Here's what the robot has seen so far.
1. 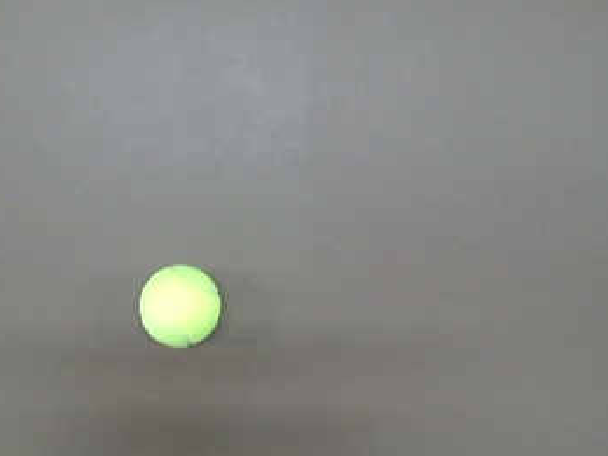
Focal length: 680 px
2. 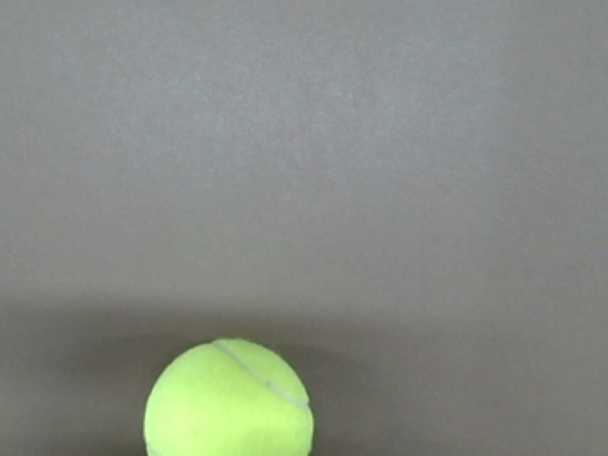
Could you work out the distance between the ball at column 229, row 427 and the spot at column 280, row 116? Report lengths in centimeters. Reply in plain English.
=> The distance is about 12.9 centimeters.
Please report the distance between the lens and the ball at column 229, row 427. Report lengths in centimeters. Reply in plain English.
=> About 24.6 centimeters from the camera.
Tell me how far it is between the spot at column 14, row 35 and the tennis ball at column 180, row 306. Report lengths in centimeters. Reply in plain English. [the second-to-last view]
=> It comes to 26.6 centimeters.
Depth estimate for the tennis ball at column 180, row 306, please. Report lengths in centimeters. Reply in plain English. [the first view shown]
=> The camera is 52.8 centimeters from the tennis ball at column 180, row 306.
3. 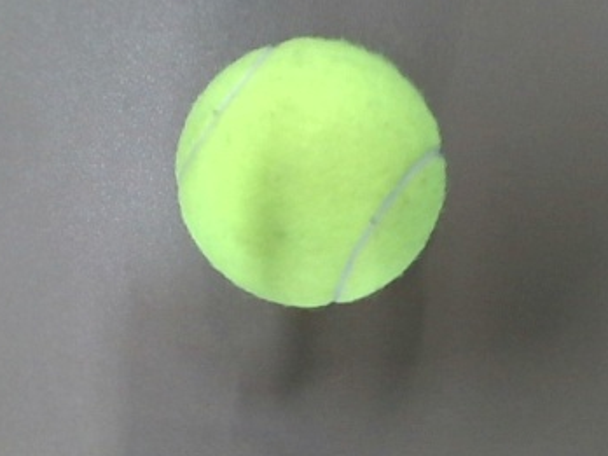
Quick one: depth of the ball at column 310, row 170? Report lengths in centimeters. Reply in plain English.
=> 15.2 centimeters.
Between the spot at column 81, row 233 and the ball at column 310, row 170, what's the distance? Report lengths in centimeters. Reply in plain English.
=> Around 8.1 centimeters, point to point.
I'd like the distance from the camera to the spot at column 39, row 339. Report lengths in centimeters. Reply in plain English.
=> It's about 19.9 centimeters away.
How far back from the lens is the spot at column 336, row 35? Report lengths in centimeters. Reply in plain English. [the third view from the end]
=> Approximately 57.4 centimeters.
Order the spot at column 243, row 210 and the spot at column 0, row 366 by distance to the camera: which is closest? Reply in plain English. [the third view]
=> It's the spot at column 243, row 210.
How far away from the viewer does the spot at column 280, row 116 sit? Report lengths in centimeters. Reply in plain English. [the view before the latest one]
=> Roughly 28.9 centimeters.
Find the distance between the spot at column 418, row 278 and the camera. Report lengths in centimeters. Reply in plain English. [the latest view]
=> Close to 20.3 centimeters.
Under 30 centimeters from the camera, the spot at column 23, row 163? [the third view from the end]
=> no
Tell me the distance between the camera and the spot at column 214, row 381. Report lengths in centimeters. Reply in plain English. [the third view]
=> Roughly 20.3 centimeters from the viewpoint.
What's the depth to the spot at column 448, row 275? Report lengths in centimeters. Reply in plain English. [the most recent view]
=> I'd say 20.4 centimeters.
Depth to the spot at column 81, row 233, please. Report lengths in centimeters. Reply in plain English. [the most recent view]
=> Depth: 19.5 centimeters.
